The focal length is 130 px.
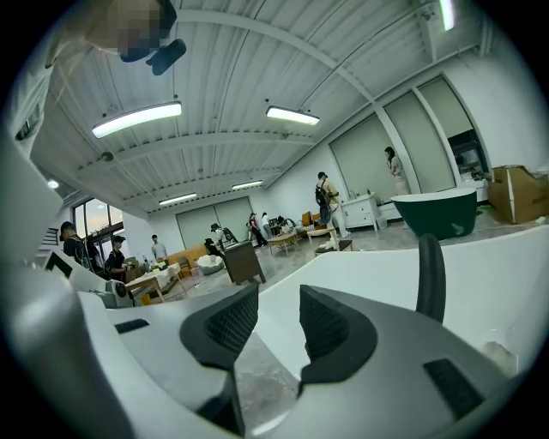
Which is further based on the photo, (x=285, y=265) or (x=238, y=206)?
(x=238, y=206)

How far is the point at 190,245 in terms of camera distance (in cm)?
424.5

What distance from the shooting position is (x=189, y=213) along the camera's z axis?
14.006ft

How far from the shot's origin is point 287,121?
2.456 m

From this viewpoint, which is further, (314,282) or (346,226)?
(346,226)

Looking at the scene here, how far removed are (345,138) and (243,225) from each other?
14.440 feet

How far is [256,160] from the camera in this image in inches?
153.34

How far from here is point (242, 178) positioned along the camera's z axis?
14.086 feet

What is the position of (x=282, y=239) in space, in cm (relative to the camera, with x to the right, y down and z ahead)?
(15.8, 48.2, 314.5)

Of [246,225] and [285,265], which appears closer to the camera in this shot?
[285,265]

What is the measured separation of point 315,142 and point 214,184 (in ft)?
11.737

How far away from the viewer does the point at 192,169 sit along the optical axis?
116.34 inches

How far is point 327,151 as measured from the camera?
347.5cm

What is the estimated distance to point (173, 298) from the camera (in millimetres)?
2275

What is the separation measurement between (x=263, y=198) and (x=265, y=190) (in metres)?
0.634

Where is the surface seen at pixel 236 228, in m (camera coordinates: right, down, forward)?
(-1.492, 0.319, 4.730)

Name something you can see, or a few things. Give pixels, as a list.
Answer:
- dark green tub (437, 211)

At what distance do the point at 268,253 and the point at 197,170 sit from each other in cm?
317.8
